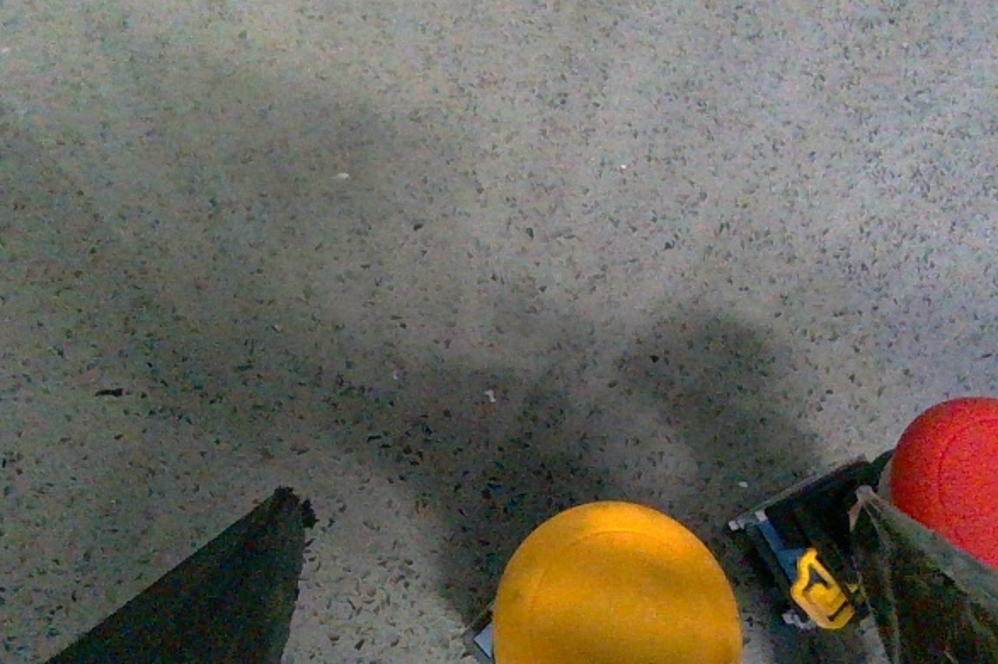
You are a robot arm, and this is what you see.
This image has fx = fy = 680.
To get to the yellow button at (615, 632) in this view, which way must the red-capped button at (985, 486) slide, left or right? left
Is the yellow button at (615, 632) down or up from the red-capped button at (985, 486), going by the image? down
